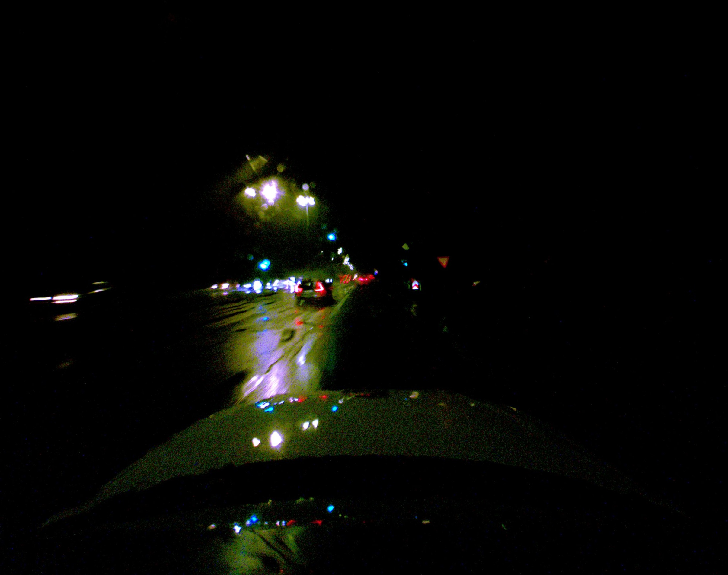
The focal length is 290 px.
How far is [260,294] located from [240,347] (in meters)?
17.5

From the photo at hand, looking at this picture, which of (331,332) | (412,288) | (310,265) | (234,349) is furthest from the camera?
(310,265)

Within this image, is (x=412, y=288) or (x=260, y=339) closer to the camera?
(x=260, y=339)

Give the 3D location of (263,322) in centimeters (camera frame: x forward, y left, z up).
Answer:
(958, 328, -114)

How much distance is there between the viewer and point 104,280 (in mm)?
37273

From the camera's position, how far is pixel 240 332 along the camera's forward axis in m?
7.96

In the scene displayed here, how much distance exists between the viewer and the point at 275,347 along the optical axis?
619cm

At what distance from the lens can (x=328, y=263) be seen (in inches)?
355

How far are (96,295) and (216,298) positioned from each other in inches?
235

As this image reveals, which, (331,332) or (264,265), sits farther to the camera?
(264,265)

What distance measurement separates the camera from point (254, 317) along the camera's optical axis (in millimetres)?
10988

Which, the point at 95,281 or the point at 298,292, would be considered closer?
the point at 298,292

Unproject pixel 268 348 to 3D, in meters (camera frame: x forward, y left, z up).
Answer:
(6.22, 2.04, -1.27)

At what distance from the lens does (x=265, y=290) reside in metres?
26.5

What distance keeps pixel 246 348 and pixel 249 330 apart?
2.28 m

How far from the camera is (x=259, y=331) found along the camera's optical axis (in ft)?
26.1

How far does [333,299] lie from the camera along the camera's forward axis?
17.7 metres

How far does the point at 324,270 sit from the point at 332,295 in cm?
958

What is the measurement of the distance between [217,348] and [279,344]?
128 centimetres

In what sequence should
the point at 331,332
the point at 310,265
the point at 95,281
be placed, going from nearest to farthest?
the point at 331,332 < the point at 95,281 < the point at 310,265

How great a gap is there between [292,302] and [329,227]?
1223cm

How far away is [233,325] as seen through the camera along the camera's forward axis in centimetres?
914

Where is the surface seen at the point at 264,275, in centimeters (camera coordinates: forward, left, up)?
(2644, 906, 103)
